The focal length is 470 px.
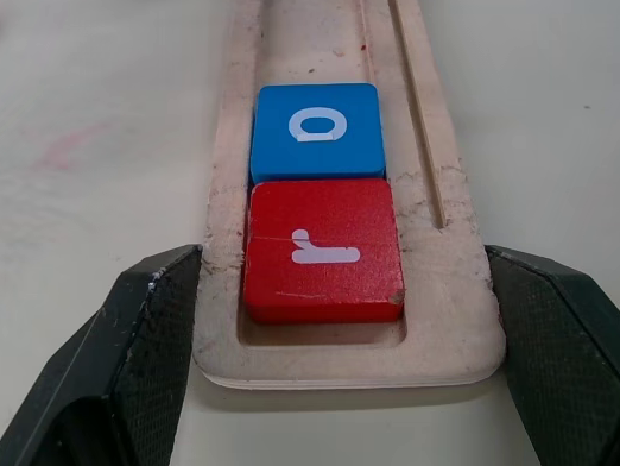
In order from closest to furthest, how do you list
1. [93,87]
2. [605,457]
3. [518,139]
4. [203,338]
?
[605,457], [203,338], [518,139], [93,87]

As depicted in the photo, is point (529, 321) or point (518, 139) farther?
point (518, 139)

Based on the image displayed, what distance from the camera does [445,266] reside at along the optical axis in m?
0.092

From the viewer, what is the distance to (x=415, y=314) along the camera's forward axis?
87mm

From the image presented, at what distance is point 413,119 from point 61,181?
8.8cm

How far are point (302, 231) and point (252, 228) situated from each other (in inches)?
0.40

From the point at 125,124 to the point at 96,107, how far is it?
1.2cm

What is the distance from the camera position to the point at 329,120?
0.108 m

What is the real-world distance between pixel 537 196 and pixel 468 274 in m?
0.025

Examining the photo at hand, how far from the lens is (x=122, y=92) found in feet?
0.422

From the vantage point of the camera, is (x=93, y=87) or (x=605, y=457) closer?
(x=605, y=457)

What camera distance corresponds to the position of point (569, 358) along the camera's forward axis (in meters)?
0.070

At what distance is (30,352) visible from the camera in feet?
0.292

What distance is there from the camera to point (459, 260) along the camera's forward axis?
3.64 inches

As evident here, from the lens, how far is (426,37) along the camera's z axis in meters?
0.130

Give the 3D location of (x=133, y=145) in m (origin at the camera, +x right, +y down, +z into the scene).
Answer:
(-0.045, -0.022, 0.117)

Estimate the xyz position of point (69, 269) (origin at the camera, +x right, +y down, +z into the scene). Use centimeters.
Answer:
(-5.2, 0.8, 9.9)

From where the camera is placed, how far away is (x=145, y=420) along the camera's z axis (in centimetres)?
6.7

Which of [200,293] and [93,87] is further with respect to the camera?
[93,87]

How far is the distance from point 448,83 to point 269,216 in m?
0.061

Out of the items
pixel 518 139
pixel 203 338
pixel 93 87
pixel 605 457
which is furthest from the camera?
pixel 93 87

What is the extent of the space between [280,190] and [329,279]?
23 millimetres

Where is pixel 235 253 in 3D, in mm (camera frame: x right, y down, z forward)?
(-15, 4, 94)
